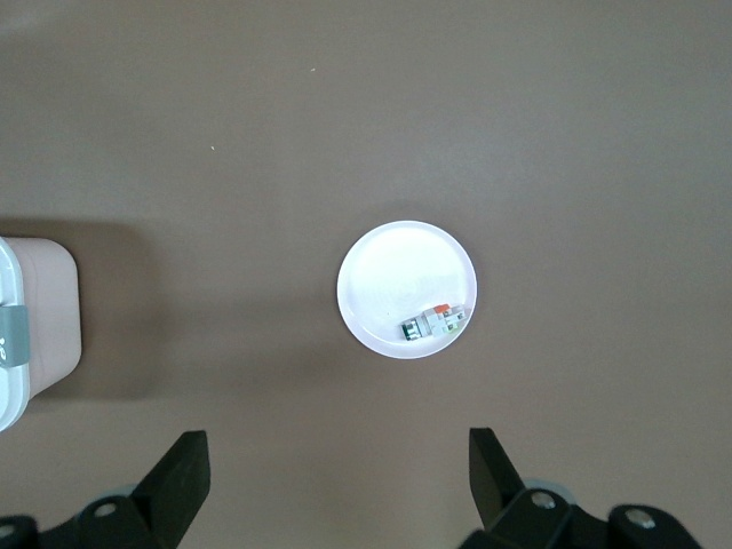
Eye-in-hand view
**Question:** Is the pink plate at (389, 269) leftward or rightward of the gripper?
**Answer:** Right

**Question:** Ignoring left-right and up-down, how far ahead of the fingers along the gripper's pointing direction is the pink plate at (389, 269), in mm?
**Answer:** Around 437 millimetres

**Question:** Which way in the onboard image, up or down, gets the tool pointing at the pink plate at (389, 269)?
**Answer:** Up

